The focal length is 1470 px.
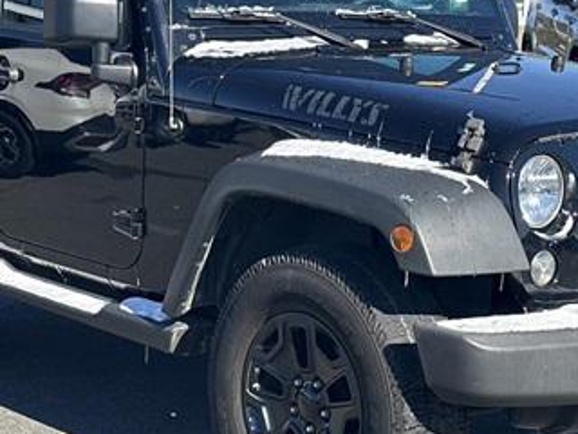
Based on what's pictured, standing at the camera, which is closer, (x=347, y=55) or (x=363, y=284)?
(x=363, y=284)

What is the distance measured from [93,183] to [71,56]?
0.45 metres

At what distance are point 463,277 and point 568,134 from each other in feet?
1.60

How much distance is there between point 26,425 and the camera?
5478mm

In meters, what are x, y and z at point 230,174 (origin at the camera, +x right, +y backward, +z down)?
(-0.17, -4.29, -0.12)

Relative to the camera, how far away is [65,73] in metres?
5.14

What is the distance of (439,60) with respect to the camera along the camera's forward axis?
494cm

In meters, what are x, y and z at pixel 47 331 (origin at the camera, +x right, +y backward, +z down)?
(-1.12, -6.89, 0.53)

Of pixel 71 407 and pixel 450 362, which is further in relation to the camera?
pixel 71 407

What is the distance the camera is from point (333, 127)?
426cm

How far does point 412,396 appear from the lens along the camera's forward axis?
3.88 meters

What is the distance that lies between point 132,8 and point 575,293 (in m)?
1.82

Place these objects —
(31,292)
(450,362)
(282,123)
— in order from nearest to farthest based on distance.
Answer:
(450,362) → (282,123) → (31,292)

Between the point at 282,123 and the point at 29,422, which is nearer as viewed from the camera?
the point at 282,123

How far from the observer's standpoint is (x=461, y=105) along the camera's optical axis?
4.15 metres

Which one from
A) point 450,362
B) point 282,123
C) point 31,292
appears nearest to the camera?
point 450,362

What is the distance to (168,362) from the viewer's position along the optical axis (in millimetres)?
6330

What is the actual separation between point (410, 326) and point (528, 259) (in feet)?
1.19

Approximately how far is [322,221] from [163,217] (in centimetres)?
66

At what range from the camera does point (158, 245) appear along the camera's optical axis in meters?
4.79

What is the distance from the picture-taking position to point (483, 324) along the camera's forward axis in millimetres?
3735

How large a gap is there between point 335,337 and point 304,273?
0.64 ft

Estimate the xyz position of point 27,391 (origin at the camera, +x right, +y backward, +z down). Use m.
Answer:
(-1.04, -5.94, 0.70)
